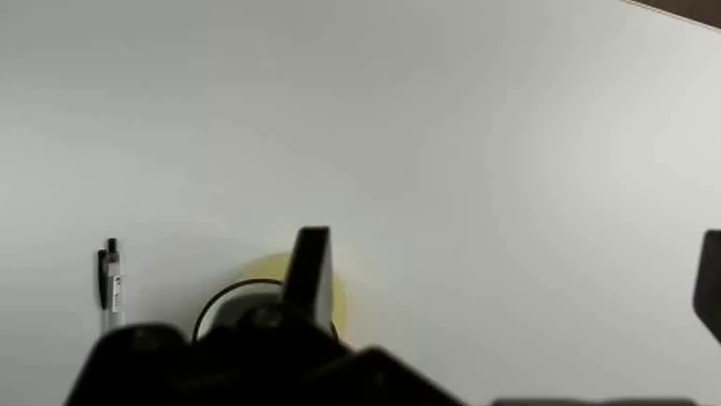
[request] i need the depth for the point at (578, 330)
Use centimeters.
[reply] approx. 50.7 cm
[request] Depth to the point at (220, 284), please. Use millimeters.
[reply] approx. 530 mm
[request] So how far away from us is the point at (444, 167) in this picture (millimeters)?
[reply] approx. 492 mm
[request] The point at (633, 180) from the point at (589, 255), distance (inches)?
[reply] approx. 2.5 in
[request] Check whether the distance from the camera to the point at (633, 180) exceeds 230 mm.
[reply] yes
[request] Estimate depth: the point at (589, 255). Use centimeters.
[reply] approx. 49.4 cm
